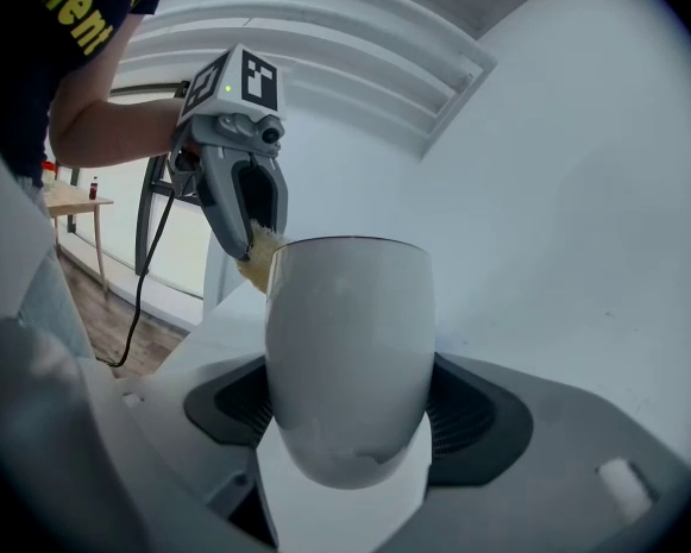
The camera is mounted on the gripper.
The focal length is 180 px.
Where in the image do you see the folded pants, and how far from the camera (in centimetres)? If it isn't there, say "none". none
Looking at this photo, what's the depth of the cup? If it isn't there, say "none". Its depth is about 5.2 centimeters.
